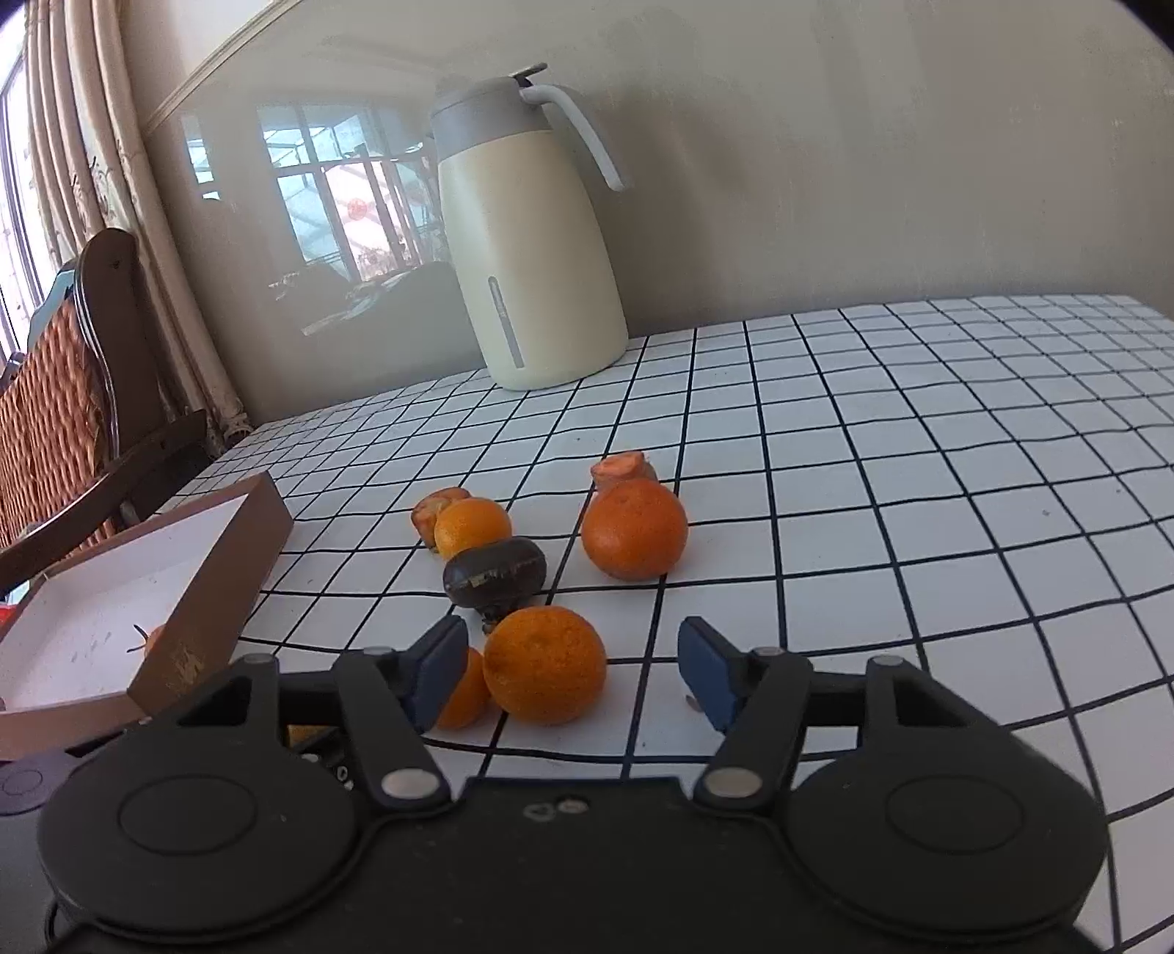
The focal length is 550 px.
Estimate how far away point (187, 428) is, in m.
0.641
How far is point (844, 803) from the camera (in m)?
0.049
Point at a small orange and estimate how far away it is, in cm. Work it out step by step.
Location: (544, 654)
Edge pixels: (484, 665), (606, 665)
Apparent span = 606 − 484 = 122 px
Physical span ≈ 3.7 cm
Depth = focal length × physical span ÷ apparent span = 550 × 3.7 ÷ 122 = 16.7 cm
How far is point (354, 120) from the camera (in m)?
0.477
